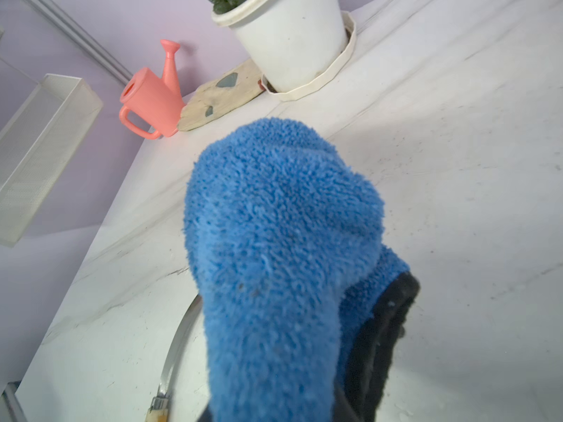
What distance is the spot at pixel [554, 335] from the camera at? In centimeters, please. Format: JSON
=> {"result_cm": 14.8}
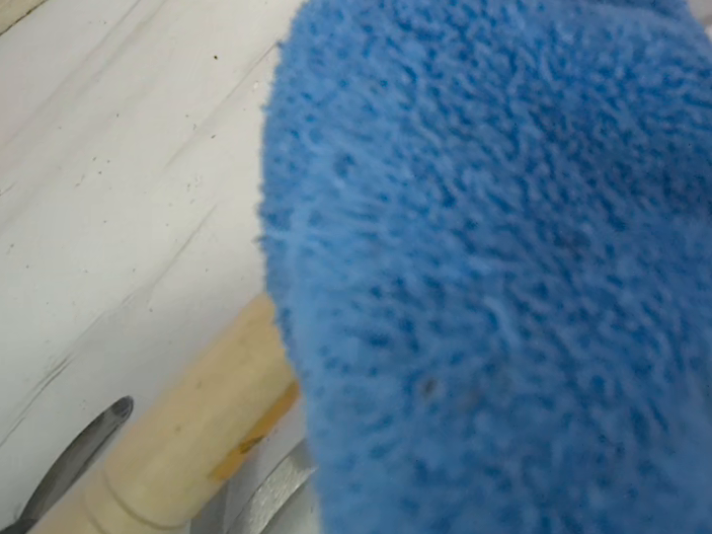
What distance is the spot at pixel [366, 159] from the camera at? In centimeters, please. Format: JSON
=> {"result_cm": 7.1}
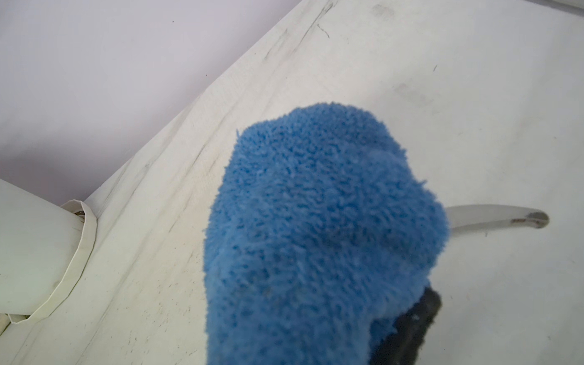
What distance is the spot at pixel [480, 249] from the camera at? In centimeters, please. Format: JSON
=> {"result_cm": 16.8}
